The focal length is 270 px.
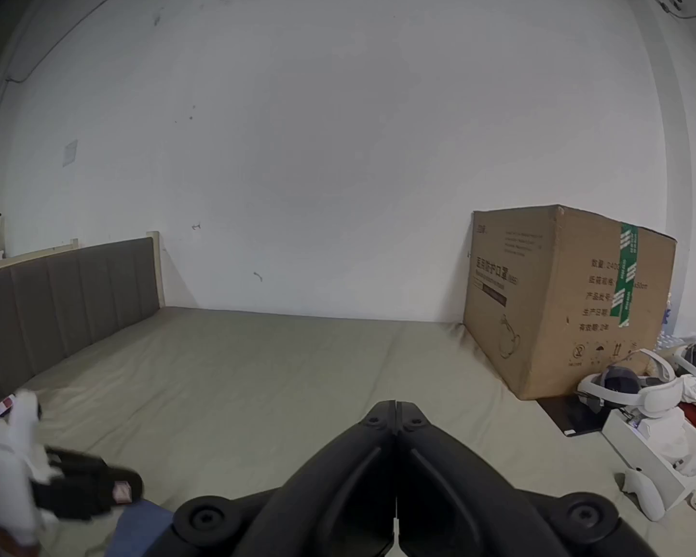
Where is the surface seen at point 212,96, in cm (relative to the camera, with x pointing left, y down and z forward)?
(69.7, -88.0, 106.6)

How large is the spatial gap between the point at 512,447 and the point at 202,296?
4.515ft

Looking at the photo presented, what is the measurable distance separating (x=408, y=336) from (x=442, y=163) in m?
0.723

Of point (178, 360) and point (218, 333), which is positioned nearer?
point (178, 360)

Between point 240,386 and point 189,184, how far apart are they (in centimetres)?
102.2

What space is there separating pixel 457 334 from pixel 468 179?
65.3 centimetres

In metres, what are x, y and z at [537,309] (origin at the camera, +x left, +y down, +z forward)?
(-0.447, 0.072, 0.543)

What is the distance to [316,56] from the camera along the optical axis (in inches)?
38.94

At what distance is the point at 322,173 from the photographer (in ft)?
3.606

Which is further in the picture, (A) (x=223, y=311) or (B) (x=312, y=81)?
(A) (x=223, y=311)

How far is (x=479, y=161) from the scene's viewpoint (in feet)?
3.313

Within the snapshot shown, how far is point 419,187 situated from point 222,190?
0.879 m

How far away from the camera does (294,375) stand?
708mm

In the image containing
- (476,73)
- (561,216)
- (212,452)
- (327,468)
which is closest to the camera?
(327,468)

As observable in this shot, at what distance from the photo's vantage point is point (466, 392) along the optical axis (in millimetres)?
616

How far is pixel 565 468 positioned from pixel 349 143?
125.2 cm

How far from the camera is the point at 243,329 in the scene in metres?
1.023

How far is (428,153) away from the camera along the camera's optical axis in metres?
1.034

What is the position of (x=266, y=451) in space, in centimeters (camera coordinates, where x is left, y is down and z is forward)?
(16.3, 31.4, 43.2)

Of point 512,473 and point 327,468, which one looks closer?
point 327,468

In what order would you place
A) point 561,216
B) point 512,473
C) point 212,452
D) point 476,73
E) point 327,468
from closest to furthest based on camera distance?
1. point 327,468
2. point 512,473
3. point 212,452
4. point 561,216
5. point 476,73

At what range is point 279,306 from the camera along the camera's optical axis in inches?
48.46

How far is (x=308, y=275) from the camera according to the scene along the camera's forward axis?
3.901 ft
